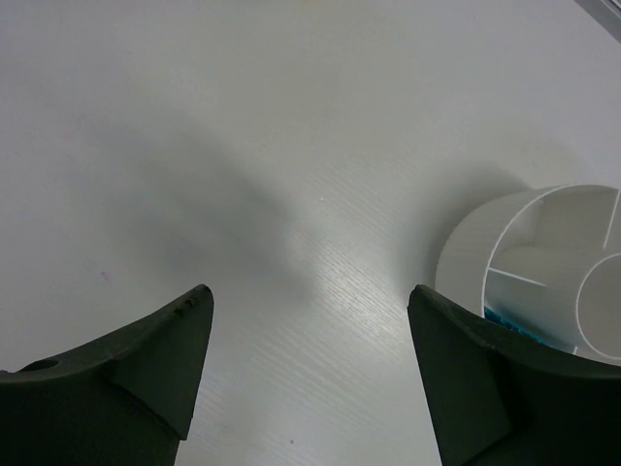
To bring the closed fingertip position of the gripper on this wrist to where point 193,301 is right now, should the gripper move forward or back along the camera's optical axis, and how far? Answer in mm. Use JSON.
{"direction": "back", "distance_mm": 23}

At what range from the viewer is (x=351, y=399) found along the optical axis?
0.32m

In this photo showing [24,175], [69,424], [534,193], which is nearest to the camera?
[69,424]

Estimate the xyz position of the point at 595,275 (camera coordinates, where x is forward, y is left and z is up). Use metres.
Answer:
(0.263, -0.195, -0.028)

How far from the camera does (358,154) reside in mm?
315

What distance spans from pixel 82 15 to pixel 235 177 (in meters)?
0.17

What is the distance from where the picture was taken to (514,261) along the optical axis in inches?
11.02

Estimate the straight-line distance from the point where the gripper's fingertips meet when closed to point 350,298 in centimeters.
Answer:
17.2

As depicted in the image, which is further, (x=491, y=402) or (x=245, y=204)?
(x=245, y=204)

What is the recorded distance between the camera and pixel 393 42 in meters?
0.32

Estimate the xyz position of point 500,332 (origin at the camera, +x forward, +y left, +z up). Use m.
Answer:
(0.095, -0.046, -0.024)

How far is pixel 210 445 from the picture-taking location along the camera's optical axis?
0.30 m

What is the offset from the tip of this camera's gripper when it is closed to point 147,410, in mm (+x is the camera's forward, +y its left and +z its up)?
(-59, 38, -18)

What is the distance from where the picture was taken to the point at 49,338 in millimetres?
289

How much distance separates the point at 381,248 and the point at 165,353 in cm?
23.8

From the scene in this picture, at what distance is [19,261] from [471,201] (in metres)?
0.36

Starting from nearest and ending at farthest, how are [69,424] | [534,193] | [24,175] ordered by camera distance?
[69,424], [534,193], [24,175]

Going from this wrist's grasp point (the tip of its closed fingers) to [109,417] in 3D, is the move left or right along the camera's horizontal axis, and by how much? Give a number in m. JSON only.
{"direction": "left", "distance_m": 0.038}

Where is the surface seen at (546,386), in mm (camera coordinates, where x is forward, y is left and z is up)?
(62, -38, -25)

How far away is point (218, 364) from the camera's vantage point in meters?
0.30

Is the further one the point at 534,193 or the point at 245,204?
the point at 245,204

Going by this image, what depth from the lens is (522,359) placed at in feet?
0.25

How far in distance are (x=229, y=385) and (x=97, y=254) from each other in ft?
0.48

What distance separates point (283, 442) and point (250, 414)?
3.7cm

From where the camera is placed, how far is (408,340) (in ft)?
1.06

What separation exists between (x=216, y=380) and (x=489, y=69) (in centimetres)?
34.7
